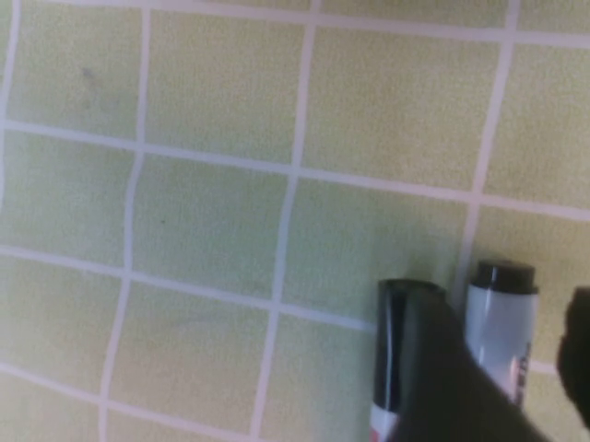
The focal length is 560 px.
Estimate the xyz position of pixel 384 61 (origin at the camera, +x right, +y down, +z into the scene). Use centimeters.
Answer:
(2.6, -4.4, 14.8)

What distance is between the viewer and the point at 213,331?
167 mm

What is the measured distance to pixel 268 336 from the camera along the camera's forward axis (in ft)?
0.53

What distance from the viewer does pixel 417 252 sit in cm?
14.9

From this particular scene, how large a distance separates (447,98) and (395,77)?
1.5 cm

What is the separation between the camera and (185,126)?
164 mm

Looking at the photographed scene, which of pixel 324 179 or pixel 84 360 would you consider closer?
pixel 324 179

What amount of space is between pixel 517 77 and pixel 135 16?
4.27 inches

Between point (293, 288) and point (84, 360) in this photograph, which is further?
point (84, 360)

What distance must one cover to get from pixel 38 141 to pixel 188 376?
8.8 centimetres

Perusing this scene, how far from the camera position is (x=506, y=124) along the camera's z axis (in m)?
0.14

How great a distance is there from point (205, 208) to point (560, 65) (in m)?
0.10

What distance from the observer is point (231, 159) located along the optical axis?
0.529 ft

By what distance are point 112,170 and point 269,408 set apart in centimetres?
8.6

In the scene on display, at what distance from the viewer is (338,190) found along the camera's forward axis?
154mm

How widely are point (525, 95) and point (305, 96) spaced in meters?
0.06

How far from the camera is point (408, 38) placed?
146 mm

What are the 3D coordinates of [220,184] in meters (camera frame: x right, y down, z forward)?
(-0.020, -0.013, 0.163)

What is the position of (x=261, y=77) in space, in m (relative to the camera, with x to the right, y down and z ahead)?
(-0.007, -0.042, 0.157)

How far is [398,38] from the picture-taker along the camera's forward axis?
0.481 ft
